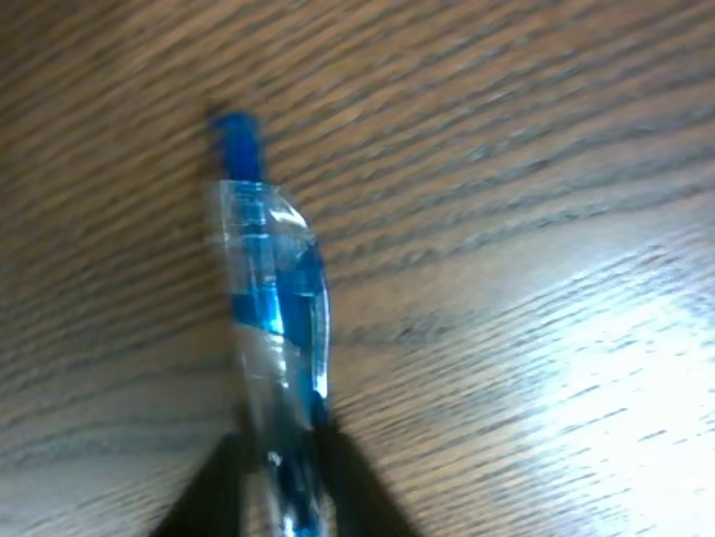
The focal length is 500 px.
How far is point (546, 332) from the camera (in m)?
0.091
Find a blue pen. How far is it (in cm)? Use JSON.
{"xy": [267, 240], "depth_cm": 9.1}
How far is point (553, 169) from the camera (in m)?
0.085
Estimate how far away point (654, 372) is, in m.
0.091
